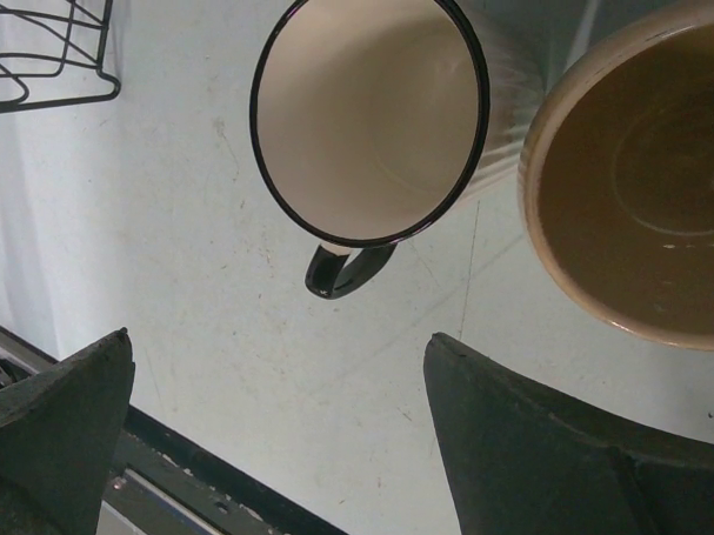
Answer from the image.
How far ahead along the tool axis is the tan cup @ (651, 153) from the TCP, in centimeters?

That'd be 8.0 cm.

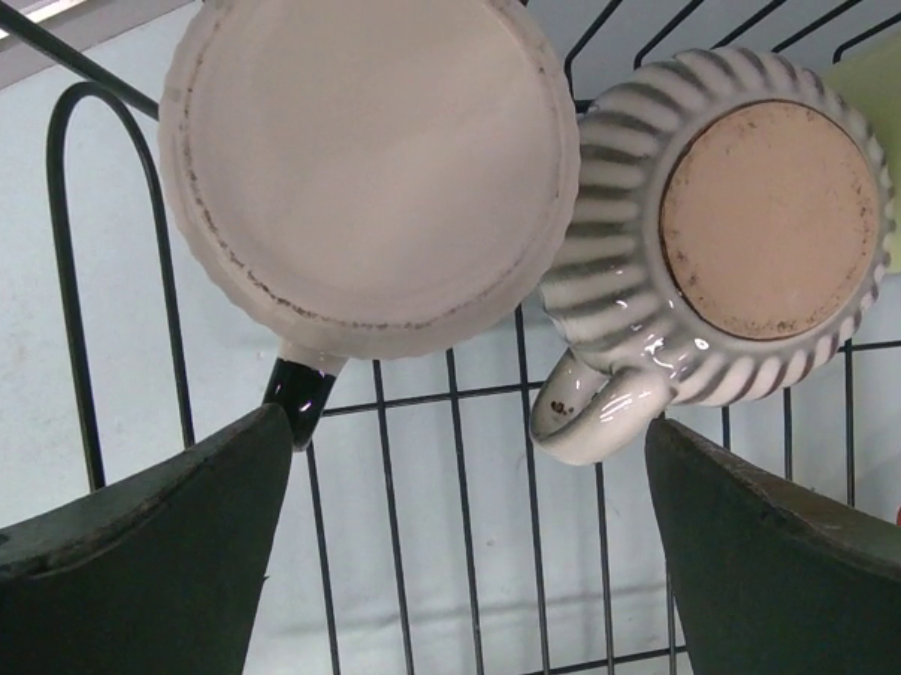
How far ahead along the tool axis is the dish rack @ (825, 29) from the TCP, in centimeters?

That'd be 18.6 cm.

